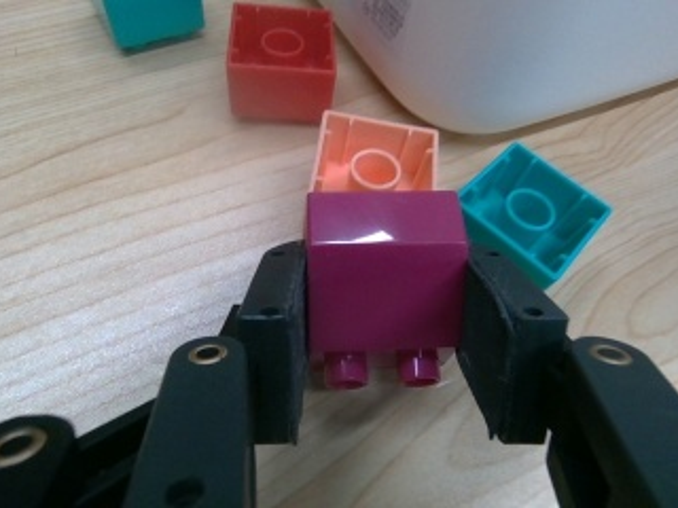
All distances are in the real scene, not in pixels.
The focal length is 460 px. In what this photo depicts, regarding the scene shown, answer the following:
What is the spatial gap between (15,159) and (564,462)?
15.4 centimetres

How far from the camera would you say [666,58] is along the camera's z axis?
0.508 feet

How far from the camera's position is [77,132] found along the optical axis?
5.49 inches

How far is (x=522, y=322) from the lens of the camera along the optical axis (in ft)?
0.226

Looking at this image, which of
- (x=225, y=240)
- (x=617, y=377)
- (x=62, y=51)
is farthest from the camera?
(x=62, y=51)

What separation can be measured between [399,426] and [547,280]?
4.9 centimetres

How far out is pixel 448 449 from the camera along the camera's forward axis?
107 mm

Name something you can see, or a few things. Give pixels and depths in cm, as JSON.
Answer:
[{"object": "white bin", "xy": [564, 53], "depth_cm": 12.4}, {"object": "glossy magenta brick", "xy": [386, 278], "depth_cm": 8.5}]

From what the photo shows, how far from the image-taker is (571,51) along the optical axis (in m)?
0.124

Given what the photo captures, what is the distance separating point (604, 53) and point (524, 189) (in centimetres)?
5.1

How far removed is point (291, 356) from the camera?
0.235 ft

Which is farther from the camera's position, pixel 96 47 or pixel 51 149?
pixel 96 47

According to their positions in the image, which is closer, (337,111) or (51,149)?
(51,149)

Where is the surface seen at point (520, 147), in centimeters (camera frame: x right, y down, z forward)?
(5.0, -3.0, 12.8)

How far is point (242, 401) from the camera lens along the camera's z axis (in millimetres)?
59

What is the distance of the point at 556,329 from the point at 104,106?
14.5 cm

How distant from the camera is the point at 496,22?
11.3 centimetres

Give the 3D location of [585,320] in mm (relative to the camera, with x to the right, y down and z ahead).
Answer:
(70, 19, 130)
